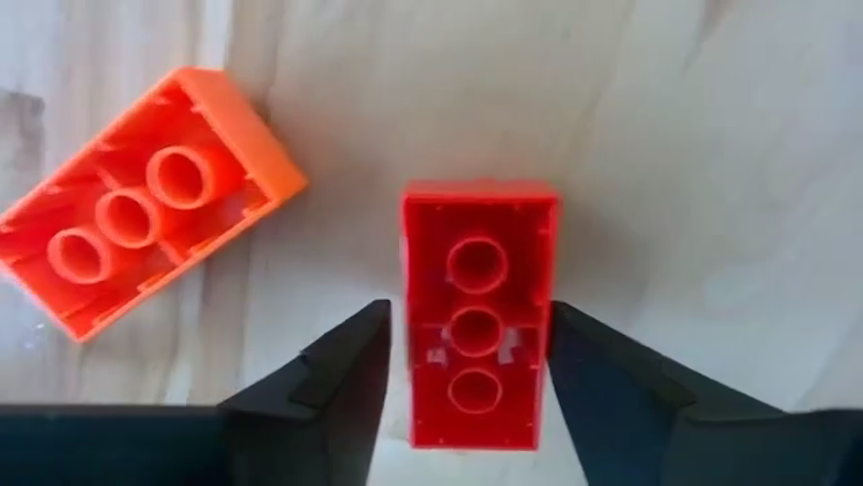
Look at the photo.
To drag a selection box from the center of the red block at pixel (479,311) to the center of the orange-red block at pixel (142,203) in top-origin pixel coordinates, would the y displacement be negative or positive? Negative.
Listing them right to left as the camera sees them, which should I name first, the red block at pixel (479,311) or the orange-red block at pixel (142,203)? The red block.
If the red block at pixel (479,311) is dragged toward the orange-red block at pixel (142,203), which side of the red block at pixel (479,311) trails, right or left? Right.
